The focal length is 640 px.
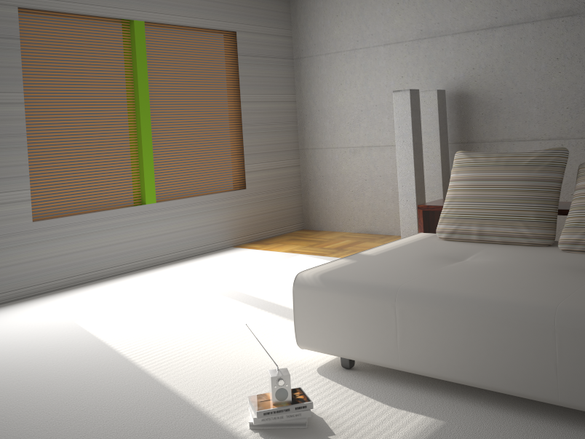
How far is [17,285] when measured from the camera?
5.71 metres

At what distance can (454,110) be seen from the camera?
718 cm

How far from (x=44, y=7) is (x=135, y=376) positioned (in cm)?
371

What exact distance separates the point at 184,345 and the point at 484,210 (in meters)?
2.15

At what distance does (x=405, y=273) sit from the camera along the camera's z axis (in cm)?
361

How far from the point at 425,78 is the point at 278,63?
200 cm

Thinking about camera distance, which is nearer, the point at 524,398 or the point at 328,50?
the point at 524,398

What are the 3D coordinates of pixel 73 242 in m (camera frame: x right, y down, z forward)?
(-2.07, 0.21, 6.11)

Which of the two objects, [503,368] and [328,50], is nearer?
[503,368]

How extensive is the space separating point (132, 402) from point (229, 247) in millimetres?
4360

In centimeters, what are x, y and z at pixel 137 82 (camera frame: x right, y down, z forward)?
(-162, -142, 657)

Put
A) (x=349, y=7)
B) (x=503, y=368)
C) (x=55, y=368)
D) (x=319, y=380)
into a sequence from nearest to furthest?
(x=503, y=368)
(x=319, y=380)
(x=55, y=368)
(x=349, y=7)

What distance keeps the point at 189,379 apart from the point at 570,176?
4595mm

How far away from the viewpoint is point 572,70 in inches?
249

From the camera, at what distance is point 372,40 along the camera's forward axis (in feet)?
25.3

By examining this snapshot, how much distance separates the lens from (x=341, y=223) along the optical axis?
840cm

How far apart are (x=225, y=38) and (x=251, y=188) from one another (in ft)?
6.26

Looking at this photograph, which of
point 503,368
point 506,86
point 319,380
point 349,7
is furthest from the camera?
point 349,7

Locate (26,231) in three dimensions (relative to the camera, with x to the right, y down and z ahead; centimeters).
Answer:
(-237, 10, 573)

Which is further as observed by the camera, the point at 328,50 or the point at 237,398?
the point at 328,50

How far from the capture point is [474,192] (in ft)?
14.4

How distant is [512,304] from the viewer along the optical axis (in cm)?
297

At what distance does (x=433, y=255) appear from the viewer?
4035mm
